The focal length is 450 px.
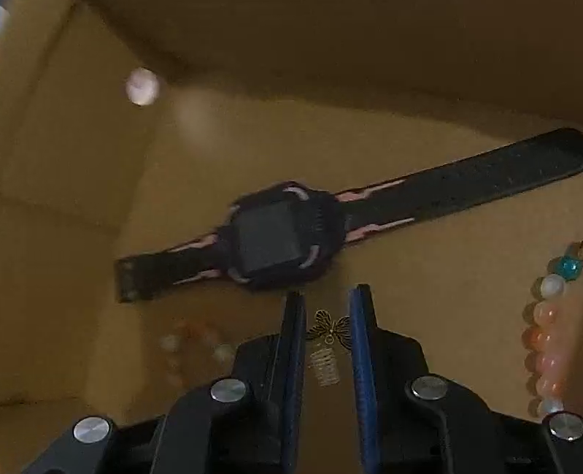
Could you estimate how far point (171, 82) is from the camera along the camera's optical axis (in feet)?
0.791

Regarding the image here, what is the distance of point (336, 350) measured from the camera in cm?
18.2

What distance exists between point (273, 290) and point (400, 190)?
6.9cm

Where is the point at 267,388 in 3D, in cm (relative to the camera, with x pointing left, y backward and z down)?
(0.5, -8.5, 3.0)

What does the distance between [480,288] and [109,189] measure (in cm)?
19.0

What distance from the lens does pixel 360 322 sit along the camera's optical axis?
103 mm

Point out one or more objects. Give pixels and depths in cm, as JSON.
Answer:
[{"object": "gold butterfly earring", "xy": [331, 328], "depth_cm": 18.4}, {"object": "watch", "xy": [286, 235], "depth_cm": 18.4}]

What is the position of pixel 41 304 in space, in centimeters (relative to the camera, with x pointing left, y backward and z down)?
(13.0, -20.7, 3.7)

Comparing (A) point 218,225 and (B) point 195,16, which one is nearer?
(B) point 195,16

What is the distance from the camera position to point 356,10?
128 mm

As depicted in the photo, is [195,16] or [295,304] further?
[195,16]

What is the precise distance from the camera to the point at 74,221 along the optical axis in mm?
215

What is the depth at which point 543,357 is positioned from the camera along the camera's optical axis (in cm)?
14.3

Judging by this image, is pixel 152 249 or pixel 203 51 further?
pixel 152 249

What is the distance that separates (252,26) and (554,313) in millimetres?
159

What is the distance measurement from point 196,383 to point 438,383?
153mm

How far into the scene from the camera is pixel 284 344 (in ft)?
0.320

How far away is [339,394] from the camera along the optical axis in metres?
0.179
